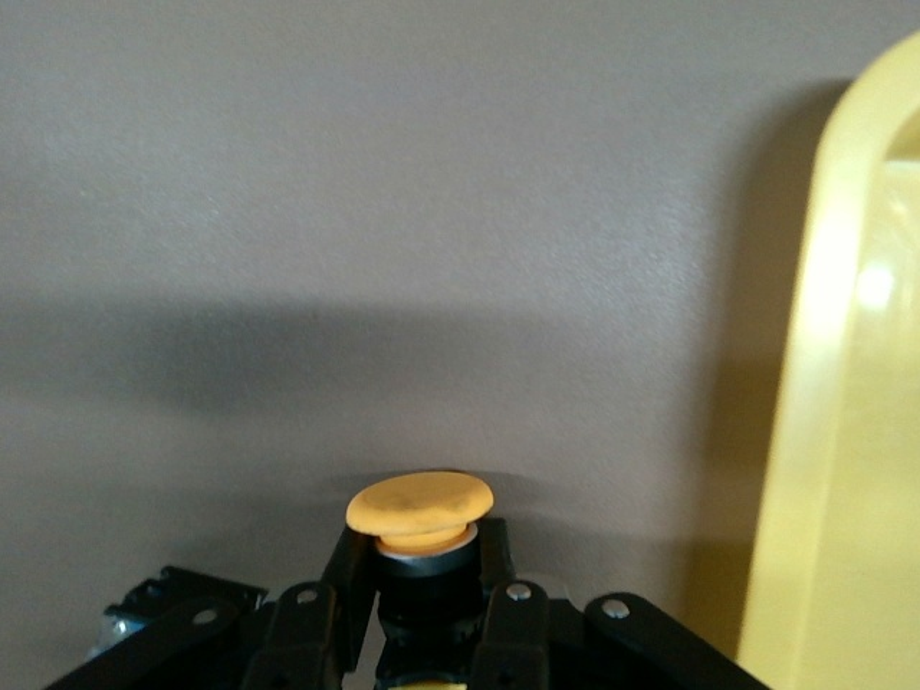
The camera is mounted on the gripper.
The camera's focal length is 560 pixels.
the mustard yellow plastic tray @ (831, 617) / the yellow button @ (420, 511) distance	12.4 cm.
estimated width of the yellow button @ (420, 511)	3.7 cm.
